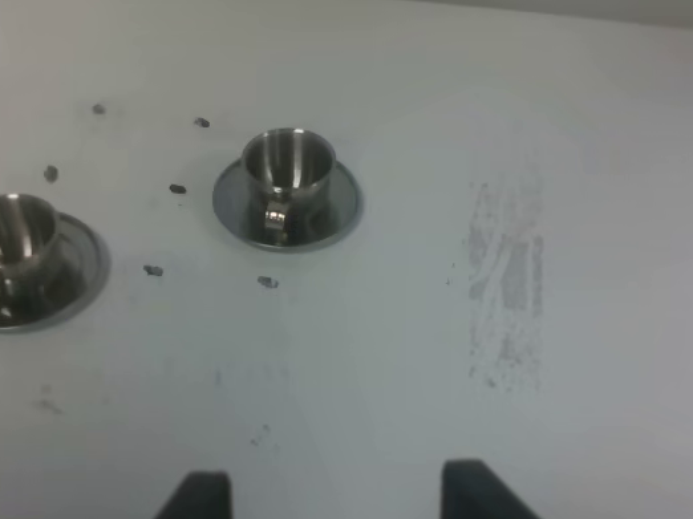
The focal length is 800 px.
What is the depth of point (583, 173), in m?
0.546
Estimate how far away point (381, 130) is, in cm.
57.6
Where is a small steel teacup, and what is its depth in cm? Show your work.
Location: (288, 163)
Edge pixels: (251, 190), (334, 155)
Span in pixels = sqrt((334 - 251)^2 + (190 - 155)^2) = 90 px
True span ≈ 5.8 cm
Depth = focal length * true span / span in pixels = 800 * 5.8 / 90 = 51.6 cm
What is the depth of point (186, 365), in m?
0.441
